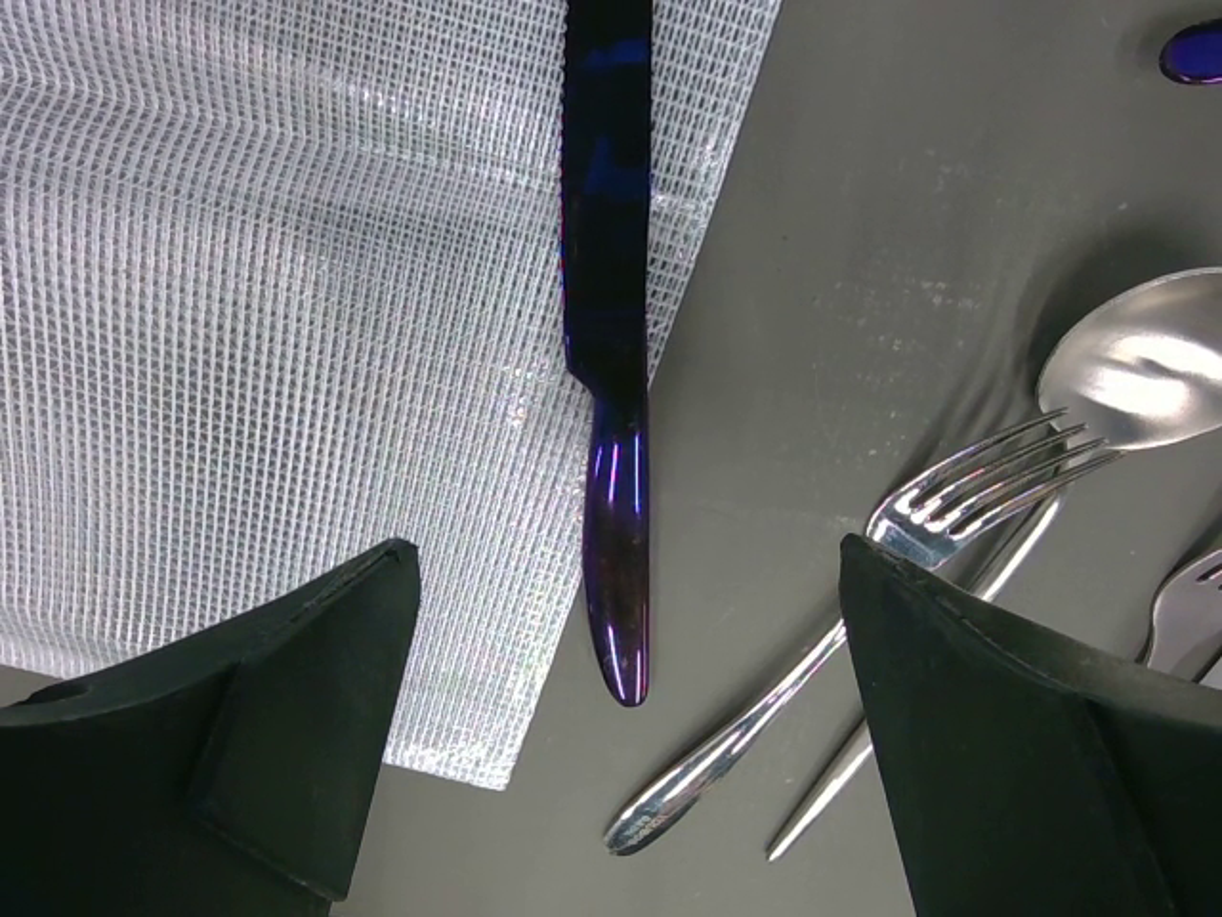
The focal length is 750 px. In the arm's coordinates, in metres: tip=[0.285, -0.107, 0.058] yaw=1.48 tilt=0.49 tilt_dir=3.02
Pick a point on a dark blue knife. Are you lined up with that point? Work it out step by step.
Dark blue knife: at (615, 516)
Going straight down, the gripper lands at: (625, 478)
Gap right in the picture ≈ -0.003 m
Gap up in the picture ≈ -0.011 m
Picture right, in the arm's axes = (cos(yaw), sin(yaw)) = (cos(1.48), sin(1.48)) = (0.091, 0.996)
Picture up, in the arm's axes = (-sin(yaw), cos(yaw)) = (-0.996, 0.091)
Move = gap right × picture right + gap up × picture up = -0.003 × (0.091, 0.996) + (-0.011) × (-0.996, 0.091) = (0.011, -0.004) m
Goal = tip + move = (0.285, -0.107) + (0.011, -0.004) = (0.296, -0.111) m
Distance to move = √(0.011² + (-0.004)²) = 0.012 m
Lined up (within 0.02 m)? 0.012 < 0.02, so yes
